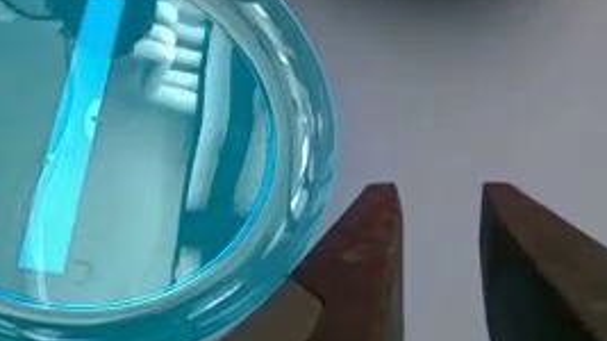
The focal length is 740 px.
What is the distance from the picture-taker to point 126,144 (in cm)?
24.8

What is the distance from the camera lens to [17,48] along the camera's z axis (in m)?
0.246

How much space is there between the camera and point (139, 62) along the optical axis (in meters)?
0.260

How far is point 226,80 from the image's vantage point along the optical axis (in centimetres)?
26.9

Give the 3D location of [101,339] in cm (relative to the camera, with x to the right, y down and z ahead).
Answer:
(-5.7, 4.7, 22.0)

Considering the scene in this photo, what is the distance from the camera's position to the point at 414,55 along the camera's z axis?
1.037 feet

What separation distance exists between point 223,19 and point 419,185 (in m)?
0.099

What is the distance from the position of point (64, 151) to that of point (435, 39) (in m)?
0.166

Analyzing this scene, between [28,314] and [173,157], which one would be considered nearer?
[28,314]

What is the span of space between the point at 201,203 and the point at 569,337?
0.189 m

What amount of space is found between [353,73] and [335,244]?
0.222 meters

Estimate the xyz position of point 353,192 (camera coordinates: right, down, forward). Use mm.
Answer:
(19, 7, 278)

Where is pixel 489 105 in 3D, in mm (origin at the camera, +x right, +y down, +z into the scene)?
(82, -29, 321)

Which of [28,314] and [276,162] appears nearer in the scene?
[28,314]

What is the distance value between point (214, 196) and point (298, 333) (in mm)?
187

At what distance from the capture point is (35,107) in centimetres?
24.2

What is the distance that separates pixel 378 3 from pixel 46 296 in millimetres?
182

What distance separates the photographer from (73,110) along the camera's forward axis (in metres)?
0.246

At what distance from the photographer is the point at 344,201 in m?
0.275

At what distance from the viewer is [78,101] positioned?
0.248 meters
